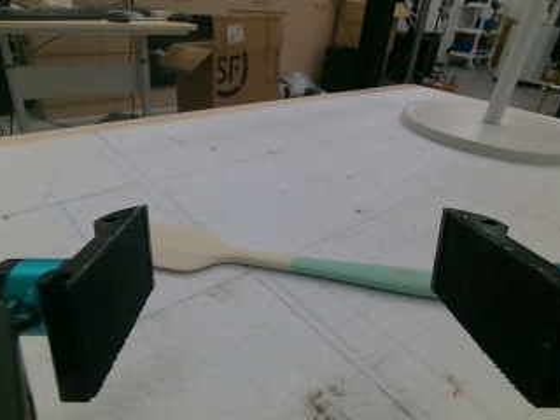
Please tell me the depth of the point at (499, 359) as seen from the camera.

Its depth is about 8.3 cm.

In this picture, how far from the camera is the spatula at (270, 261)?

The spatula at (270, 261) sits about 21.3 cm away.

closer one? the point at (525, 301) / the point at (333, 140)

The point at (525, 301), by the look of it.

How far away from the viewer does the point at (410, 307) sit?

It's roughly 19.5 cm from the lens.

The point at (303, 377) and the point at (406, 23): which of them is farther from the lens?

The point at (406, 23), I'd say.

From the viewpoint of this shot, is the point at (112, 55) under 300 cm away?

Yep.

